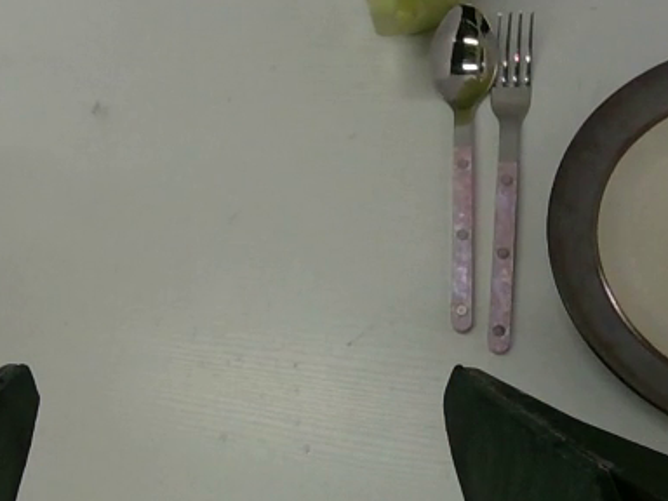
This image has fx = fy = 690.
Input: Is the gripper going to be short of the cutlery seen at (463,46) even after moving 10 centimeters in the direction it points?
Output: yes
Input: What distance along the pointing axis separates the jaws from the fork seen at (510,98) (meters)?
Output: 0.286 meters more.
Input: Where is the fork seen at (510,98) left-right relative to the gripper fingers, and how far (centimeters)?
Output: About 17.0 centimeters to the right, I think.
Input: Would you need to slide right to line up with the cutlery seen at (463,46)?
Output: yes
